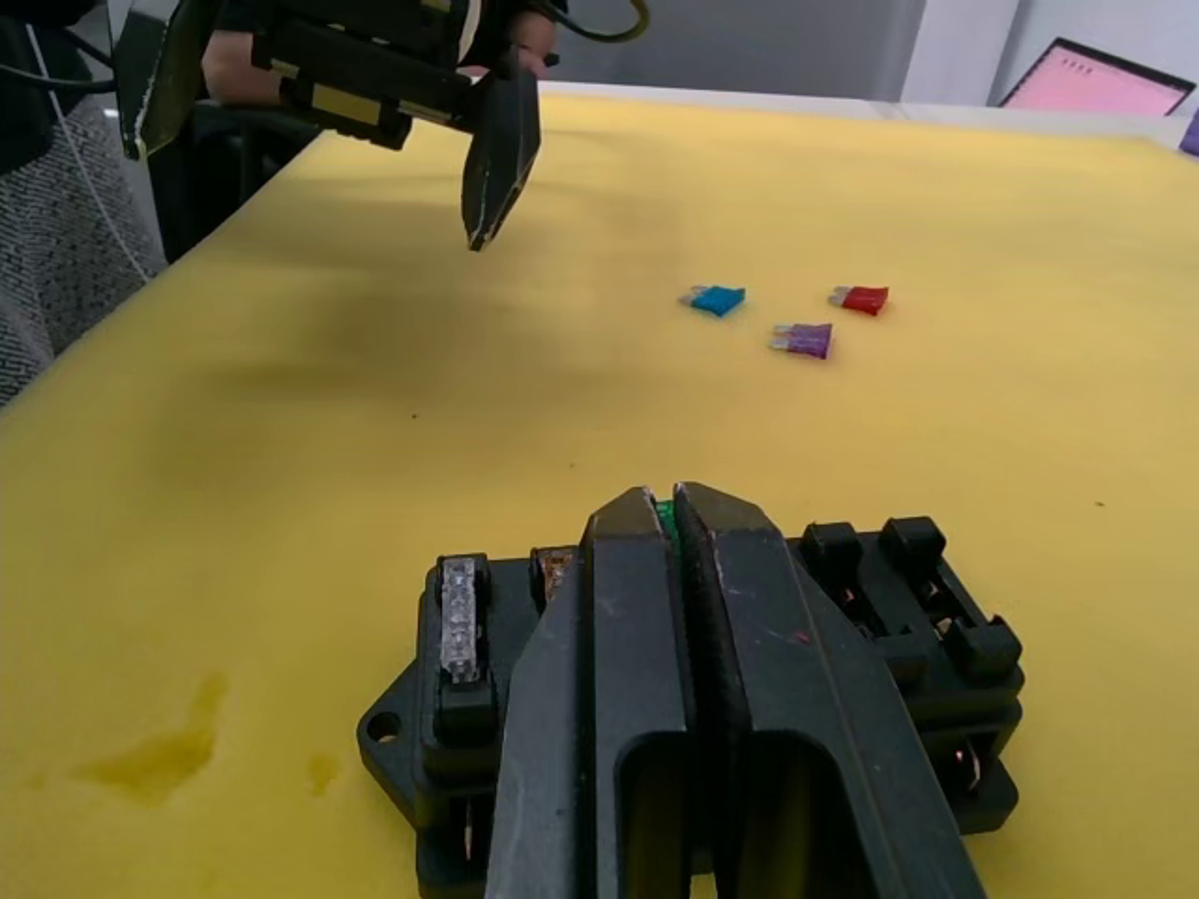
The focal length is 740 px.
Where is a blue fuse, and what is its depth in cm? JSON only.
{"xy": [718, 300], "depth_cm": 25.3}
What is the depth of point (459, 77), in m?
0.214
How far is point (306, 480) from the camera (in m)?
0.173
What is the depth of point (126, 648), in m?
0.135
